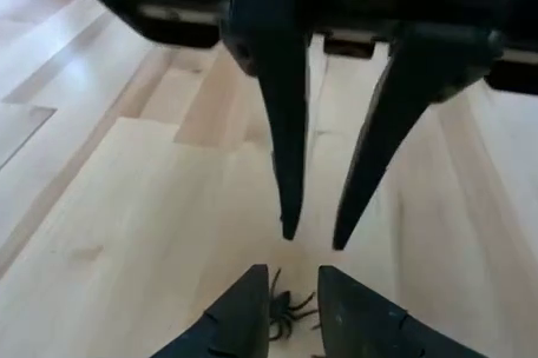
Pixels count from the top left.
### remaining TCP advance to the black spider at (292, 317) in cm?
About 4.2 centimeters.

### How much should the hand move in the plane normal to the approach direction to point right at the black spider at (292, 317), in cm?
Right by 0.4 centimeters / down by 4.1 centimeters.

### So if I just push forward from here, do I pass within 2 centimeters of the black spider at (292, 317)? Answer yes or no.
No.

